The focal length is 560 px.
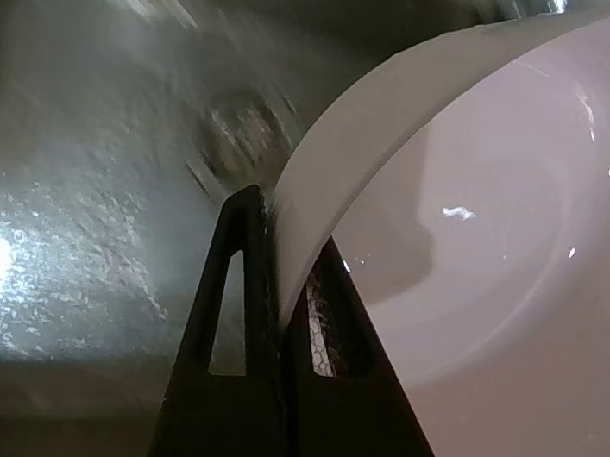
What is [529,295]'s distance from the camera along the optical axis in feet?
0.583

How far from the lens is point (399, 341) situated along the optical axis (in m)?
0.172

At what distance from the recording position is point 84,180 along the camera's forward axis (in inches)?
18.50

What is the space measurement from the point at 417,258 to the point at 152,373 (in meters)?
0.429

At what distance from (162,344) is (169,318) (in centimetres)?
2.7

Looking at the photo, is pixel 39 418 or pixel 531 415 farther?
pixel 39 418

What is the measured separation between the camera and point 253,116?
0.544 meters

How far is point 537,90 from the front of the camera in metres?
0.151

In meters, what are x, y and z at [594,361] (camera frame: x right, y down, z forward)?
(0.077, 0.036, 0.166)

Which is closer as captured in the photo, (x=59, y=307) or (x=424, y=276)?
(x=424, y=276)

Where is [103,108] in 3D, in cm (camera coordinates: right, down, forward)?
(-17.5, -10.5, 46.8)

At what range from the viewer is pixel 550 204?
17.1 cm

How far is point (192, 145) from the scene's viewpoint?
0.517 m

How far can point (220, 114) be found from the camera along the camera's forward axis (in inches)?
20.69

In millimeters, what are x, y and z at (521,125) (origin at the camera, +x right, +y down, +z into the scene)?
(55, -27, 157)

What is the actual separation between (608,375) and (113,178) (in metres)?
0.416

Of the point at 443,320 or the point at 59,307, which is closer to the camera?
the point at 443,320

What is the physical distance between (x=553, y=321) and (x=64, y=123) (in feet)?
1.339

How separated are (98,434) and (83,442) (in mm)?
19

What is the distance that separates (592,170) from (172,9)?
410 mm

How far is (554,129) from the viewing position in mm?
159
